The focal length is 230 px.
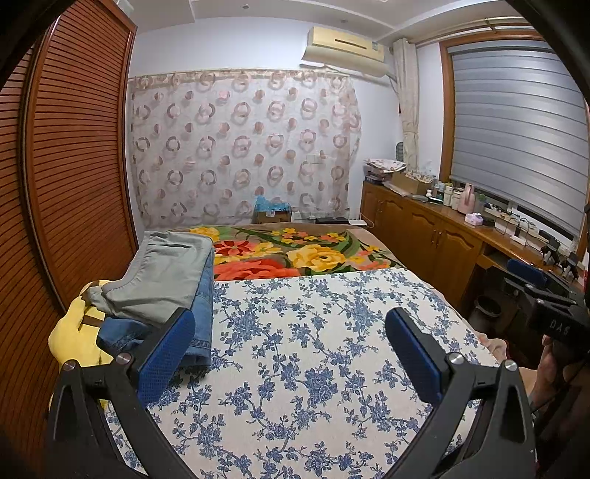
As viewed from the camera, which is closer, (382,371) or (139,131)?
(382,371)

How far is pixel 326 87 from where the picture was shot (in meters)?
1.821

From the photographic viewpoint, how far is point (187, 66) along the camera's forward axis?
146.6cm

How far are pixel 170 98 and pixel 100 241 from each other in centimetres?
160.0

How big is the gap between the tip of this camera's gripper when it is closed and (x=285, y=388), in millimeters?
209

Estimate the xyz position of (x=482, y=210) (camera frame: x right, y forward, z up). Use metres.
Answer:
(1.532, 1.300, 0.296)

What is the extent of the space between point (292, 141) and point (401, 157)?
119.5cm

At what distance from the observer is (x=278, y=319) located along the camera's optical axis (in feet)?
1.296

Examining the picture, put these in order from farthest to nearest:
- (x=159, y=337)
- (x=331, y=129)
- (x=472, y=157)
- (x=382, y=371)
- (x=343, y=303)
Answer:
(x=331, y=129) → (x=472, y=157) → (x=343, y=303) → (x=382, y=371) → (x=159, y=337)

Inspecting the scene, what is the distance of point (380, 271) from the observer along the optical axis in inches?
21.77

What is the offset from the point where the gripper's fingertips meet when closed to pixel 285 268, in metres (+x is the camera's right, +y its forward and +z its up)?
(-0.012, 0.914, -0.062)

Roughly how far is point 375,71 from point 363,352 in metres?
2.511

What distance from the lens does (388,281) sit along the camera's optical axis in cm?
51.6

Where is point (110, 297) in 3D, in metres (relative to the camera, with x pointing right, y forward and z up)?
(-0.234, 0.230, -0.066)

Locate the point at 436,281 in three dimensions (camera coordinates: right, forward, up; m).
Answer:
(1.119, 1.450, -0.256)

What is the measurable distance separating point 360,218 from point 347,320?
2.217 metres

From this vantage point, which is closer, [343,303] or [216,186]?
[343,303]

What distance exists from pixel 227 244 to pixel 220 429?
1.111 meters

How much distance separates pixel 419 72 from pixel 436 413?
2.708m

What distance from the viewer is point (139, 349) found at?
67 mm

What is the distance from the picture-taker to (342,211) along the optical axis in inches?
93.59

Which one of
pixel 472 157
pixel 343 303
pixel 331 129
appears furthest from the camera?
pixel 331 129

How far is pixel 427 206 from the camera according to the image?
153.3 cm

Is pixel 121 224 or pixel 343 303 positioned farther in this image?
pixel 121 224

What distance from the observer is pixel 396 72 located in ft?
5.472

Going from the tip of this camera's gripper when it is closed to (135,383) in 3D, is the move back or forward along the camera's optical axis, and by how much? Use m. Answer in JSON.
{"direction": "back", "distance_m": 0.077}

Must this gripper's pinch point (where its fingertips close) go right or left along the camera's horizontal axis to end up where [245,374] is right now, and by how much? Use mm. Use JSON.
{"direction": "left", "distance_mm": 60}
